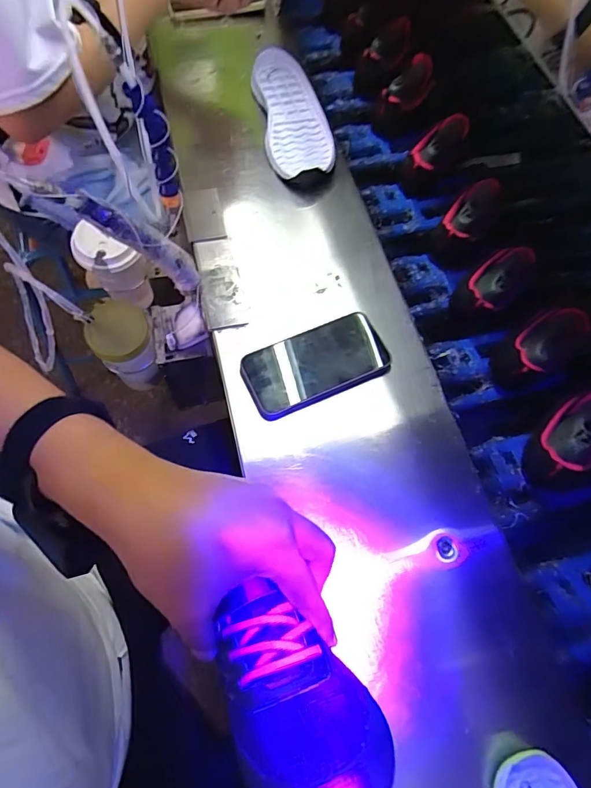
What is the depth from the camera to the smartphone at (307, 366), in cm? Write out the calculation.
Edge pixels: (249, 392), (379, 337)
True size across the view ≈ 16.0 cm
Size in pixels = √((379 - 249)² + (392 - 337)²) = 141 px
Focal length ≈ 440 px
Distance from the camera = focal length × true size / size in pixels = 440 × 16.0 / 141 = 49.9 cm
